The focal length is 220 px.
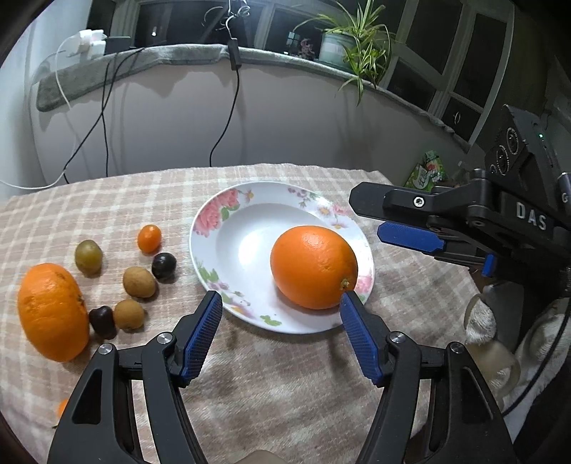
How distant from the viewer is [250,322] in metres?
0.139

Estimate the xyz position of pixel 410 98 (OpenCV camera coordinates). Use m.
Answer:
(1.016, -1.096, 1.250)

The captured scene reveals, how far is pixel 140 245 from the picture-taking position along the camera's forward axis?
0.589 feet

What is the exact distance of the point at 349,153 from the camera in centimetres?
58.0

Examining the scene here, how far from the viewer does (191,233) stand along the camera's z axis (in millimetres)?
177

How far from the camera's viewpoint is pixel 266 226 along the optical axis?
0.243 metres

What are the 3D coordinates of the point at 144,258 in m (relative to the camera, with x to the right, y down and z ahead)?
(-0.134, 0.021, 0.185)

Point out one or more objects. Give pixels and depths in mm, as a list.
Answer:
- white floral-rimmed plate (228, 246): 207 mm
- small kumquat (149, 237): 182 mm
- large round orange (314, 266): 143 mm
- table (107, 200): 219 mm

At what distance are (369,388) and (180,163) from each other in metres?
0.518

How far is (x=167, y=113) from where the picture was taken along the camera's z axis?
34.7 centimetres

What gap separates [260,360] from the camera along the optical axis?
147 mm

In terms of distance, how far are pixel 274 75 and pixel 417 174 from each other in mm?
625

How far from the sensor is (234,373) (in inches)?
5.31

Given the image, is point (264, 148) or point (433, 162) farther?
point (433, 162)

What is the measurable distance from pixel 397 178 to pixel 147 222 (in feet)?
2.637

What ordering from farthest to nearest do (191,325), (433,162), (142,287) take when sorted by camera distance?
1. (433,162)
2. (142,287)
3. (191,325)

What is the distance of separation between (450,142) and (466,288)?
73.4cm

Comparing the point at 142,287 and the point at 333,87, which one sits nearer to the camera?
the point at 142,287
